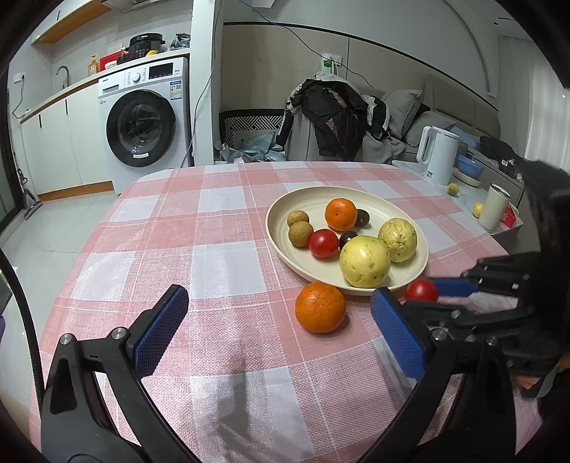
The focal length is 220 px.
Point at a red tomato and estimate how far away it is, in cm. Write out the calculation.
Location: (323, 242)
Edge pixels: (308, 243), (338, 243)
Size in the image = 338 - 308 = 30 px
True size ≈ 3.2 cm
Distance = focal length * true size / size in the image = 220 * 3.2 / 30 = 23.5 cm
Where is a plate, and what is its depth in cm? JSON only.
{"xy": [311, 199], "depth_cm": 32.0}
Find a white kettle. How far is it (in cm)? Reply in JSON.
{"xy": [438, 143], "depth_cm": 67.7}
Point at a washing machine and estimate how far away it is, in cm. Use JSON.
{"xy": [143, 102], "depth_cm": 95.1}
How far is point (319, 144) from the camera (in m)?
1.044
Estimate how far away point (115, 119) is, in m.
0.943
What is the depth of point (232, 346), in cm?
15.1
